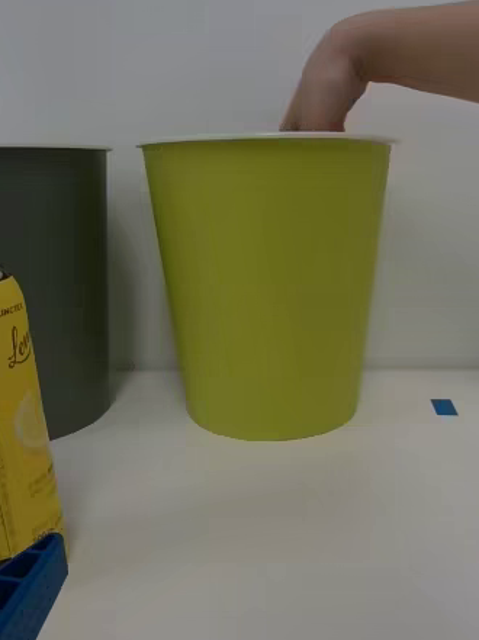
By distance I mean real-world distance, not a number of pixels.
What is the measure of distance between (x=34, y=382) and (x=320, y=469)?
0.709 ft

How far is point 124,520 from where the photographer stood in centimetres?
35.7

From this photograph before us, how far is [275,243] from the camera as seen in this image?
40.7 centimetres

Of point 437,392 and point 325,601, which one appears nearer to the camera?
point 325,601

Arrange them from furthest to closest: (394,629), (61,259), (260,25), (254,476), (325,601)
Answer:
(260,25) > (61,259) > (254,476) > (325,601) > (394,629)

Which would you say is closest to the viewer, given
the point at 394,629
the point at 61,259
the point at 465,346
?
the point at 394,629

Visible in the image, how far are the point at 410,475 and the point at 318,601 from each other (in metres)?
0.148

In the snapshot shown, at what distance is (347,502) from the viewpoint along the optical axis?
365 millimetres

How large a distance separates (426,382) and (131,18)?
0.443 m

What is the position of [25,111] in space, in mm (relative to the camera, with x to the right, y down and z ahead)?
(-203, -197, 576)

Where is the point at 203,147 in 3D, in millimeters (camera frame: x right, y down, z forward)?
(-23, -113, 391)

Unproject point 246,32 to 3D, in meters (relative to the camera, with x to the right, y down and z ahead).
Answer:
(0.007, -0.259, 0.542)

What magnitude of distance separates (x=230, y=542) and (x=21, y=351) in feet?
0.530

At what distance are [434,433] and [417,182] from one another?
25.3 cm

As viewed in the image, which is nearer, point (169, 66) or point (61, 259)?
point (61, 259)

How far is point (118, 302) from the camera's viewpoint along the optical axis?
2.055 feet

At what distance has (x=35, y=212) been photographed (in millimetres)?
420

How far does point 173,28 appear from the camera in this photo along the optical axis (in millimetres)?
546

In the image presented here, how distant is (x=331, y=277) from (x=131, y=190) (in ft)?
0.849

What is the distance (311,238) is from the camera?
409 millimetres

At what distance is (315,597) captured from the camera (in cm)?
28.0

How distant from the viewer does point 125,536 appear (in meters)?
0.339

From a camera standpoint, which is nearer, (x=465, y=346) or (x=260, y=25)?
(x=260, y=25)
